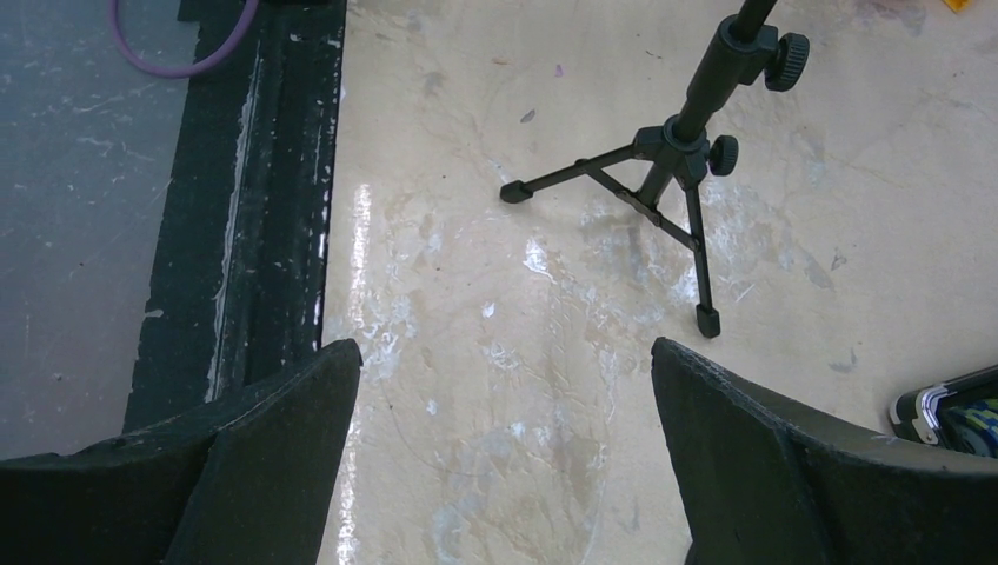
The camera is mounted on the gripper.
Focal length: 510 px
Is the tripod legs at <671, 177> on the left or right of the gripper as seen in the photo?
right
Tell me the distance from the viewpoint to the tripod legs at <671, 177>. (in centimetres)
29.7 centimetres
